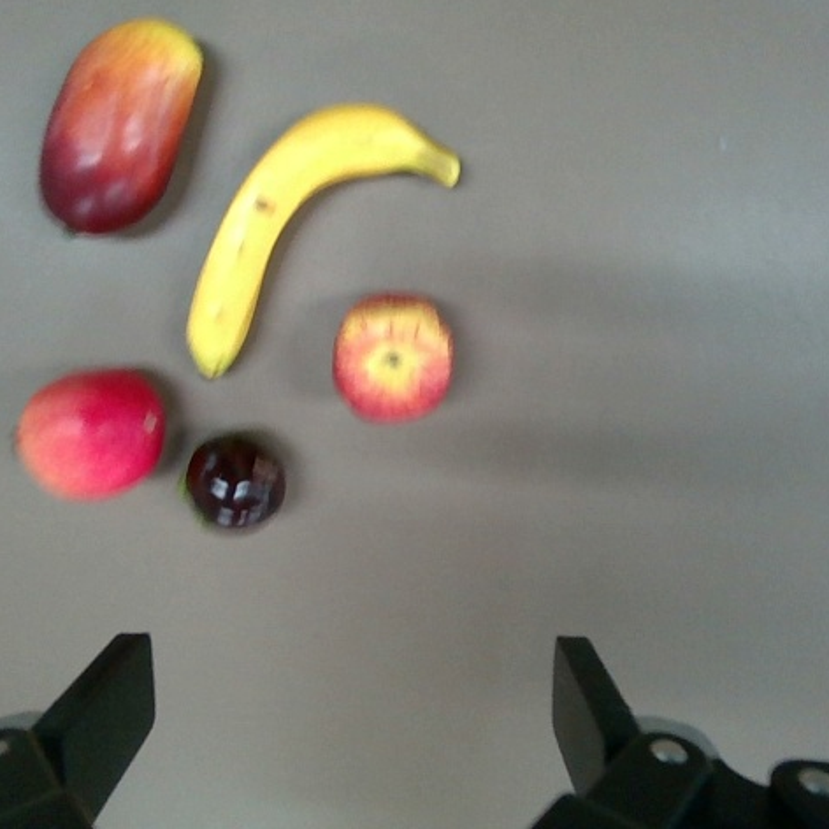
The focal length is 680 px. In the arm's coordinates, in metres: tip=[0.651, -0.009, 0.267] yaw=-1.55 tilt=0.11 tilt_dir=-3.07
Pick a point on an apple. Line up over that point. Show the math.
Apple: pixel (392, 364)
Where the gripper would land: (377, 426)
Offset right in the image ≈ 0.010 m
Offset up in the image ≈ 0.048 m
Image right, in the arm's axes = (cos(yaw), sin(yaw)) = (cos(-1.55), sin(-1.55)) = (0.021, -1.000)
Image up, in the arm's axes = (-sin(yaw), cos(yaw)) = (1.000, 0.021)
Move = offset right × image right + offset up × image up = 0.010 × (0.021, -1.000) + 0.048 × (1.000, 0.021) = (0.048, -0.009) m
New position = tip + move = (0.651, -0.009) + (0.048, -0.009) = (0.699, -0.018) m
Length of the move = √(0.048² + (-0.009)²) = 0.049 m
Already lined up (within 0.02 m)? 0.049 ≥ 0.02, so no
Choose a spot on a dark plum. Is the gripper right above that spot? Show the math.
Dark plum: pixel (236, 478)
Where the gripper would land: (377, 426)
Offset right in the image ≈ -0.080 m
Offset up in the image ≈ -0.018 m
Image right, in the arm's axes = (cos(yaw), sin(yaw)) = (cos(-1.55), sin(-1.55)) = (0.021, -1.000)
Image up, in the arm's axes = (-sin(yaw), cos(yaw)) = (1.000, 0.021)
Move = offset right × image right + offset up × image up = -0.080 × (0.021, -1.000) + (-0.018) × (1.000, 0.021) = (-0.020, 0.080) m
New position = tip + move = (0.651, -0.009) + (-0.020, 0.080) = (0.631, 0.071) m
Length of the move = √((-0.020)² + 0.080²) = 0.082 m
Lined up (within 0.02 m)? 0.082 ≥ 0.02, so no
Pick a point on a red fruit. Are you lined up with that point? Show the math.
Red fruit: pixel (122, 108)
Where the gripper would land: (377, 426)
Offset right in the image ≈ -0.125 m
Offset up in the image ≈ 0.181 m
Image right, in the arm's axes = (cos(yaw), sin(yaw)) = (cos(-1.55), sin(-1.55)) = (0.021, -1.000)
Image up, in the arm's axes = (-sin(yaw), cos(yaw)) = (1.000, 0.021)
Move = offset right × image right + offset up × image up = -0.125 × (0.021, -1.000) + 0.181 × (1.000, 0.021) = (0.178, 0.129) m
New position = tip + move = (0.651, -0.009) + (0.178, 0.129) = (0.829, 0.120) m
Length of the move = √(0.178² + 0.129²) = 0.220 m
Lined up (within 0.02 m)? 0.220 ≥ 0.02, so no
